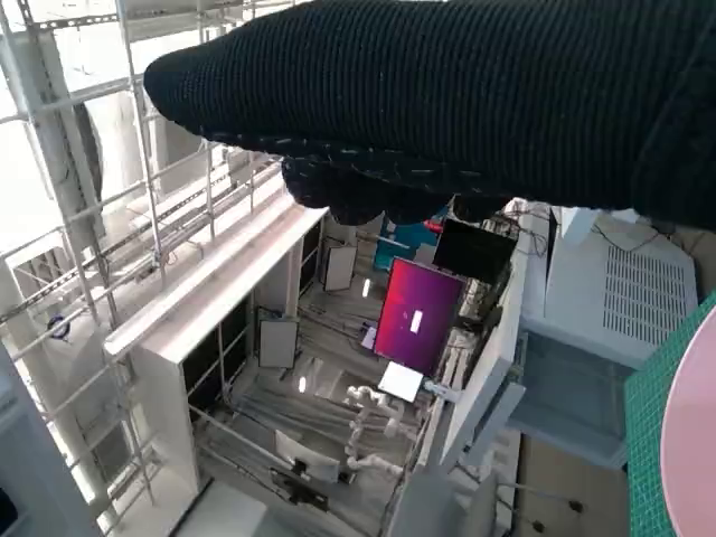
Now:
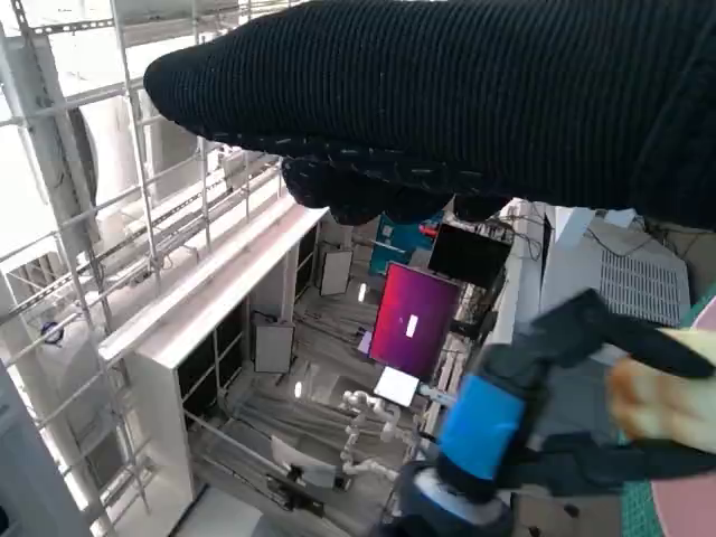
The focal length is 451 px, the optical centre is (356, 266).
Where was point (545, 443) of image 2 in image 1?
moved
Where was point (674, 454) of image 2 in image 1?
moved
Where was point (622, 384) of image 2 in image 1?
moved
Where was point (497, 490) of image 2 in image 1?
moved
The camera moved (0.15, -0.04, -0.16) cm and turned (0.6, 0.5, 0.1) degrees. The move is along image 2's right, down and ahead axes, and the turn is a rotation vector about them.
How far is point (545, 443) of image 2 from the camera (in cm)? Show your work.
Same point in image 1: it moved, so can't triangulate
Estimated depth: about 23.7 cm
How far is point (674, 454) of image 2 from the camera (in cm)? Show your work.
Same point in image 1: it moved, so can't triangulate
Estimated depth: about 19.5 cm
